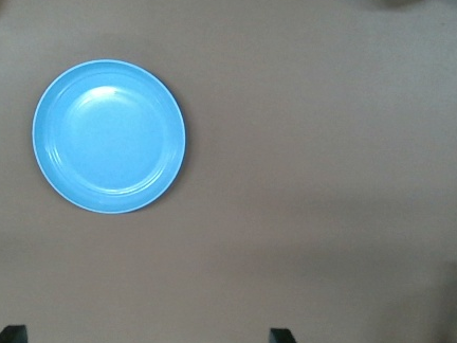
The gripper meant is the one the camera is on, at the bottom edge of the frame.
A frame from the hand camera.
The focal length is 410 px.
What distance is the blue plate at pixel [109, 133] from the robot's fingertips, in centimeters? Round it.
41

